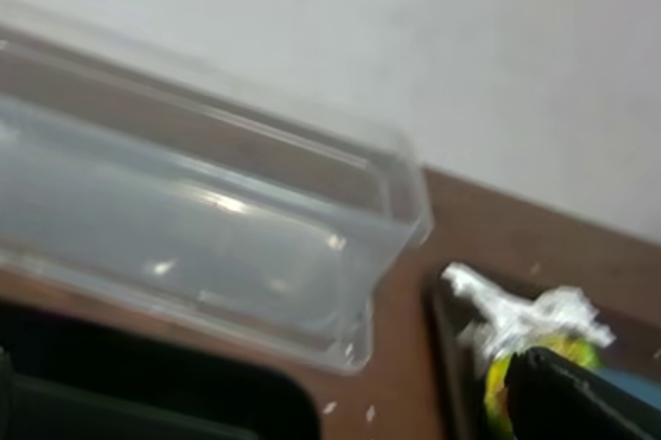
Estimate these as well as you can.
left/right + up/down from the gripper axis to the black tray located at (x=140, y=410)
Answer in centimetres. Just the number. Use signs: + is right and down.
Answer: (-5.8, 14.2)
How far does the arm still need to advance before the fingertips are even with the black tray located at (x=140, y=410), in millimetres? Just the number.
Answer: 118
